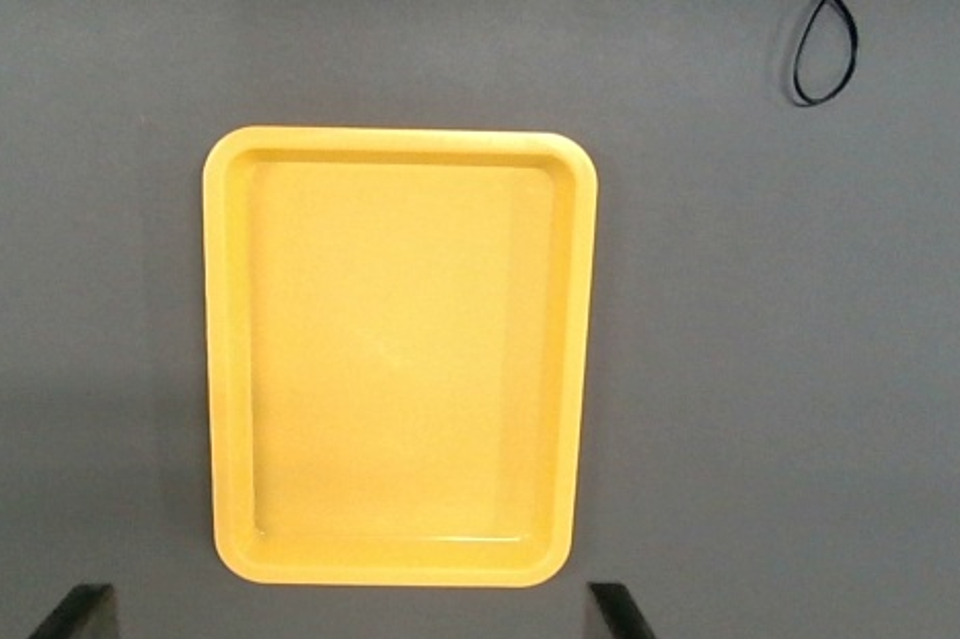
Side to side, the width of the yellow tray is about 26.3 cm.
